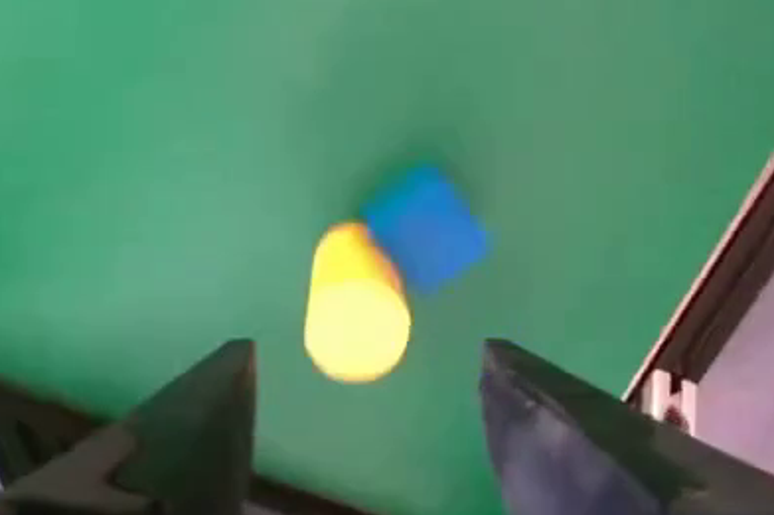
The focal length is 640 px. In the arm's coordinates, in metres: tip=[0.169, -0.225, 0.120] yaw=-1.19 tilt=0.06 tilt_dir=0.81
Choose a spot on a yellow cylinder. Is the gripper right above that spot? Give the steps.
Yellow cylinder: at (358, 322)
Spot straight below the gripper: (353, 207)
Gap right in the picture ≈ 0.001 m
Gap up in the picture ≈ -0.020 m
Picture right, in the arm's axes = (cos(yaw), sin(yaw)) = (cos(-1.19), sin(-1.19)) = (0.372, -0.928)
Picture up, in the arm's axes = (-sin(yaw), cos(yaw)) = (0.928, 0.372)
Move = gap right · picture right + gap up · picture up = 0.001 · (0.372, -0.928) + (-0.020) · (0.928, 0.372) = (-0.018, -0.008) m
Target = tip + move = (0.169, -0.225) + (-0.018, -0.008) = (0.151, -0.233) m
Distance to move = √((-0.018)² + (-0.008)²) = 0.01970 m
Lined up (within 0.02 m)? 0.01970 < 0.02, so yes
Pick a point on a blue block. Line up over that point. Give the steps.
Blue block: at (427, 233)
Spot straight below the gripper: (353, 207)
Gap right in the picture ≈ 0.024 m
Gap up in the picture ≈ -0.002 m
Picture right, in the arm's axes = (cos(yaw), sin(yaw)) = (cos(-1.19), sin(-1.19)) = (0.372, -0.928)
Picture up, in the arm's axes = (-sin(yaw), cos(yaw)) = (0.928, 0.372)
Move = gap right · picture right + gap up · picture up = 0.024 · (0.372, -0.928) + (-0.002) · (0.928, 0.372) = (0.007, -0.023) m
Target = tip + move = (0.169, -0.225) + (0.007, -0.023) = (0.176, -0.248) m
Distance to move = √(0.007² + (-0.023)²) = 0.024 m
Lined up already (within 0.02 m)? 0.024 ≥ 0.02, so no
